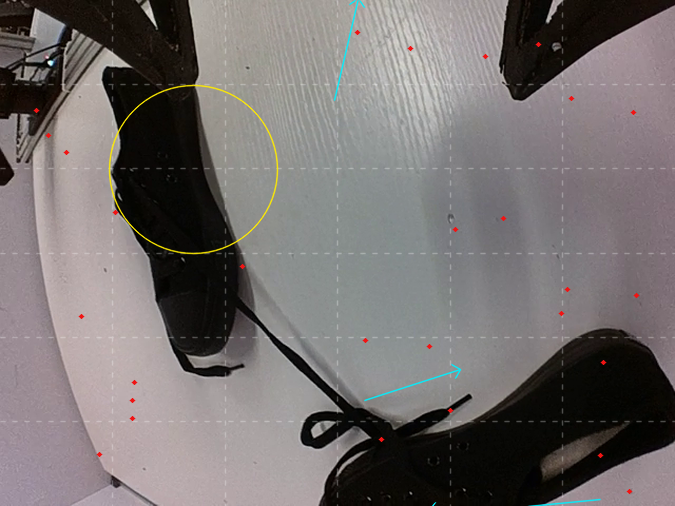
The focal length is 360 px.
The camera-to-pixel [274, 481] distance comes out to 29.1 cm.
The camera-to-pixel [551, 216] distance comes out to 16.5 cm.
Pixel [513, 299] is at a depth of 18.1 cm.
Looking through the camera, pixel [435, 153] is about 19.0 cm away.
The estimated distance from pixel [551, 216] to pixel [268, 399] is 24.4 cm.
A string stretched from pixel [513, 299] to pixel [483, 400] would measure 6.5 cm.
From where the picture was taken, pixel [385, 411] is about 22.6 cm away.
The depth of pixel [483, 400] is 19.4 cm.
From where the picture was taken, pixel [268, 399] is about 27.5 cm away.
